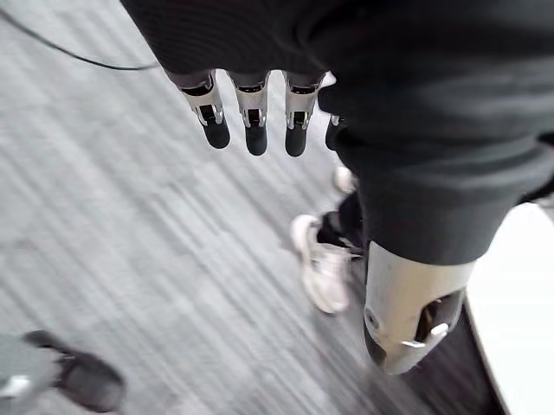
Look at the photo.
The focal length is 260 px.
depth from camera for the grey floor near (157, 260)
[cm] -> ~56.0cm
the depth at point (182, 254) (cm)? -> ~59.0cm
From this vantage point, how far off is point (59, 293) (cm)? -> ~46.4cm
Does point (462, 272) lie beyond 3cm of the camera? Return a boolean. -> true
